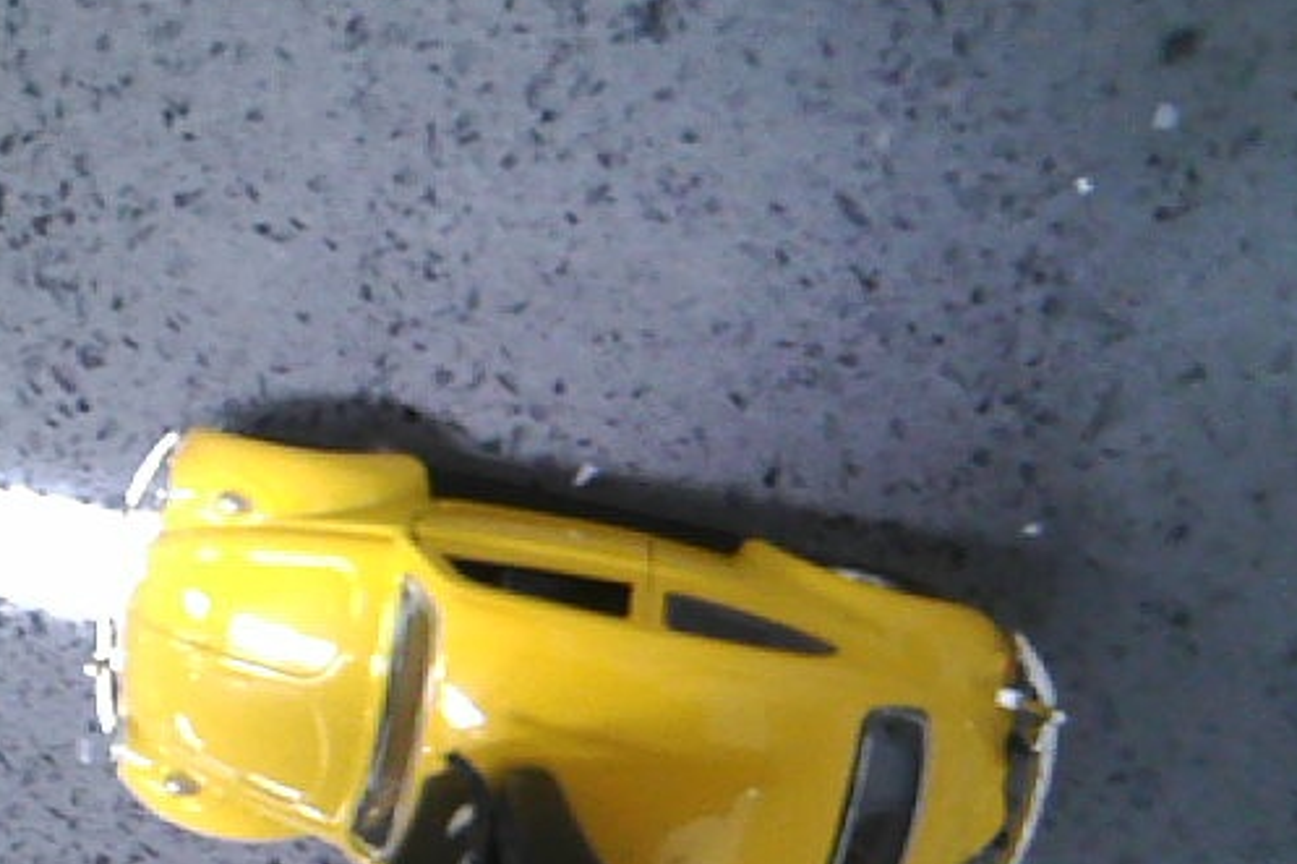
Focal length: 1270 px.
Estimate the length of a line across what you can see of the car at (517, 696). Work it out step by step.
True size ≈ 10.9 cm
Endpoints: (127, 593), (1031, 833)
Apparent size = √((1031 - 127)² + (833 - 593)²) = 935 px
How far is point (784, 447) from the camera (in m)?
0.162
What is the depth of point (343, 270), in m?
0.164
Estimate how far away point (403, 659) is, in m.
0.131
